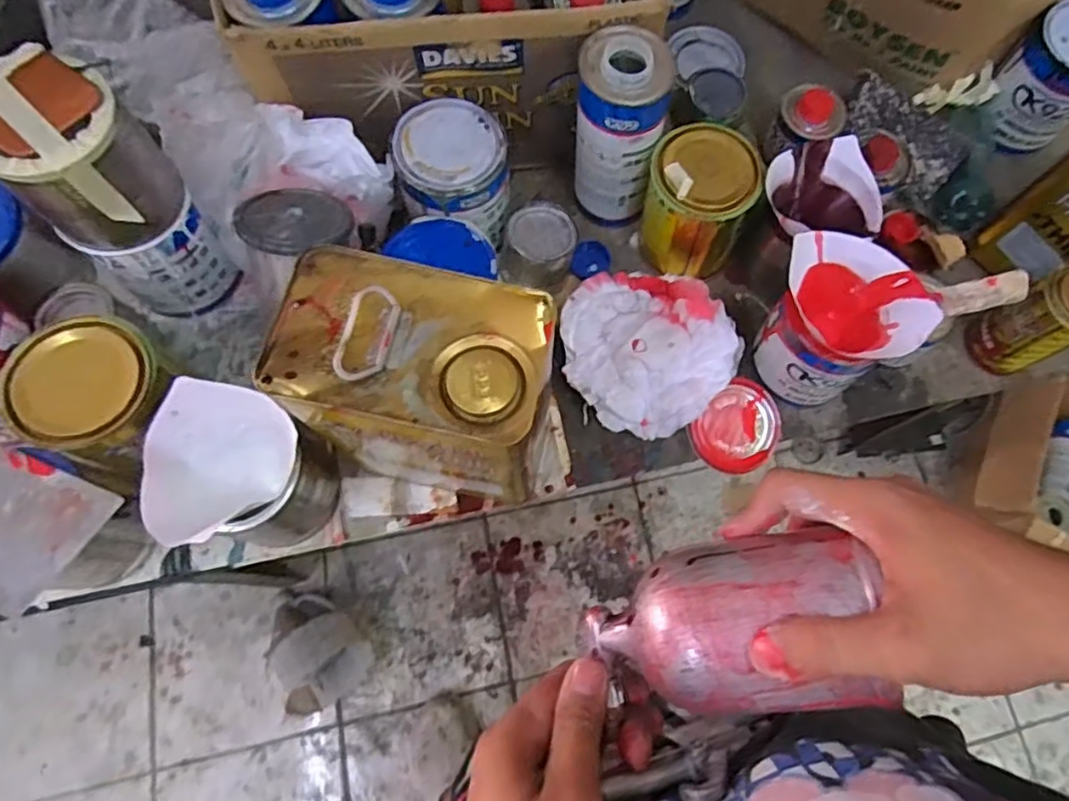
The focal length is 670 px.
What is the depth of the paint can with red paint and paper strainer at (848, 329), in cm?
62.1
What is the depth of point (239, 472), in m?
0.504
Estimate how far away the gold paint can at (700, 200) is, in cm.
67.4
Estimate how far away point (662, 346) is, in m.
0.646
